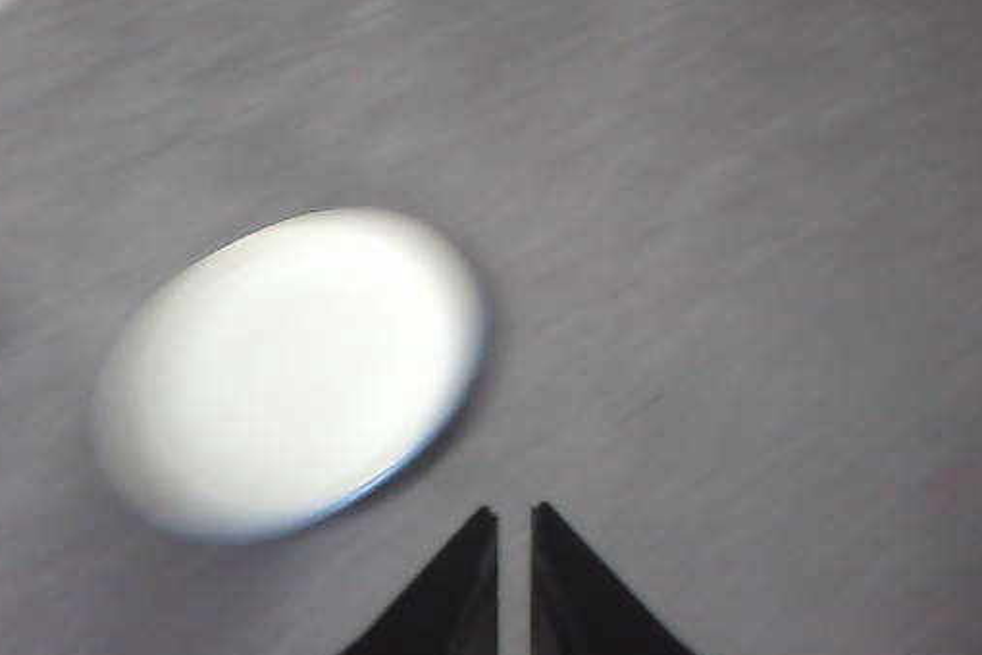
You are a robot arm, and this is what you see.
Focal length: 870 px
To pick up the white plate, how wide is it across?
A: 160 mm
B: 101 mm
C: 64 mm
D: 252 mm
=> D
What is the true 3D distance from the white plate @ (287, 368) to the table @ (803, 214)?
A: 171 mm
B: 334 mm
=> B
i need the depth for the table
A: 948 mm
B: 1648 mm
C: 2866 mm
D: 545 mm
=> D
